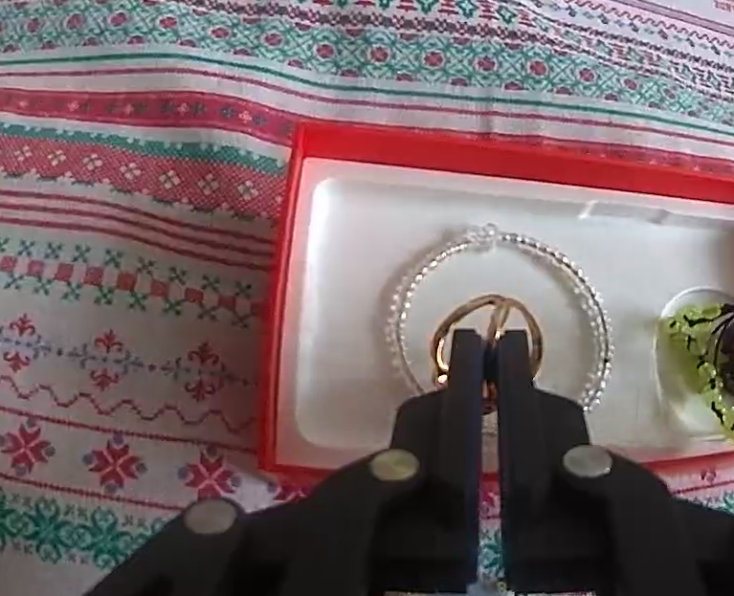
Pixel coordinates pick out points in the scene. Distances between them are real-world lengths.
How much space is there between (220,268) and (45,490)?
0.094m

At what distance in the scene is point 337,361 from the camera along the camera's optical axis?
154mm

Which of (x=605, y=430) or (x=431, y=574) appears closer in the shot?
(x=431, y=574)

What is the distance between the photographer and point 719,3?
28.0 centimetres

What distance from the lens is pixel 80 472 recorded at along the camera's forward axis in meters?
0.154

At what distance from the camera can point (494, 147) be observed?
0.163 m

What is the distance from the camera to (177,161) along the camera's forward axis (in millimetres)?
202

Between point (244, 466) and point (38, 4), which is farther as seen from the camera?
point (38, 4)

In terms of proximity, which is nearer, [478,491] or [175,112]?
[478,491]

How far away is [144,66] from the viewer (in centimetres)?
20.4

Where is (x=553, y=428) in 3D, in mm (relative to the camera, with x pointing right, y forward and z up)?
(30, 94, -23)

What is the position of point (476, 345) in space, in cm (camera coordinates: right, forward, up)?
(2.2, 11.8, -1.0)

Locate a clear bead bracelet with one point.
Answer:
[589, 297]

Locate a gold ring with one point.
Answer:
(488,313)

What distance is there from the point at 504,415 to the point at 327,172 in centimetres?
9.6

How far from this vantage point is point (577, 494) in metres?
0.076

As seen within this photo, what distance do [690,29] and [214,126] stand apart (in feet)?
0.866

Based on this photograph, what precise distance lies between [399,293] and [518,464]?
8.4cm

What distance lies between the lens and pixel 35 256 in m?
0.177
